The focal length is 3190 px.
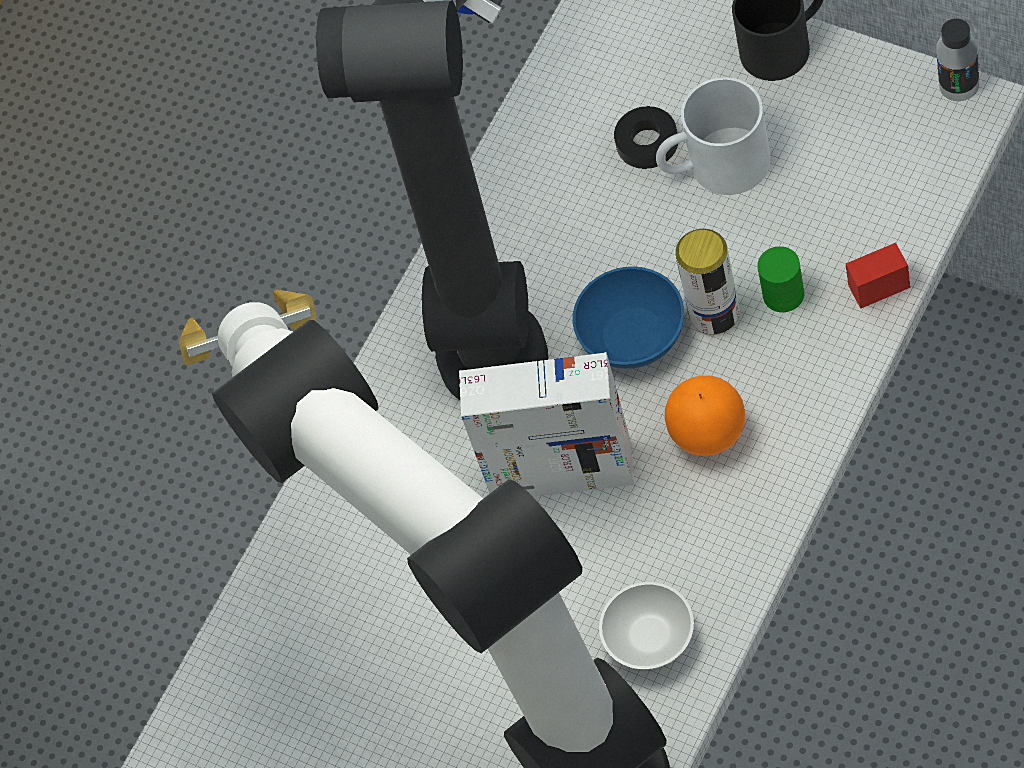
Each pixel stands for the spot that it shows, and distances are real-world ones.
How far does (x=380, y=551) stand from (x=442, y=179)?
0.444 metres

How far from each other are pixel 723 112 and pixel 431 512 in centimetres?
80.6

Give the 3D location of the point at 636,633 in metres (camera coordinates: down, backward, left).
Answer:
(0.248, -3.171, -0.124)

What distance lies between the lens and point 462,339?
3224 millimetres

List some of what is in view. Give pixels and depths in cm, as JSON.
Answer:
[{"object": "bowl", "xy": [629, 316], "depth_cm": 334.7}]

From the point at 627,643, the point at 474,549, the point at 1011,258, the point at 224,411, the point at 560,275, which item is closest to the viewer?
the point at 474,549

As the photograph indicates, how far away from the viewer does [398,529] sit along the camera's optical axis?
2803mm

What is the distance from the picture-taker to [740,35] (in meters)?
3.417

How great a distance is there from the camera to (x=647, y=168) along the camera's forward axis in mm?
3435

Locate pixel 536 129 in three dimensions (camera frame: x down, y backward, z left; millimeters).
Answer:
(-278, -3483, -27)

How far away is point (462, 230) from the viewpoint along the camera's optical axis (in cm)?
309.2

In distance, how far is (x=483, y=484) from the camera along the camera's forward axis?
3.283 metres

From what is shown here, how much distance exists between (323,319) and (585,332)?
102.7 centimetres

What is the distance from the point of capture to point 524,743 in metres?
2.945

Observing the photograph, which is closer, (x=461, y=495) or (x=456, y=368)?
(x=461, y=495)

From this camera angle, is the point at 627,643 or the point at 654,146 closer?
the point at 627,643

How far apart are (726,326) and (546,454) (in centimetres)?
26.1

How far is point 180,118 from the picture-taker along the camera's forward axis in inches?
176.91
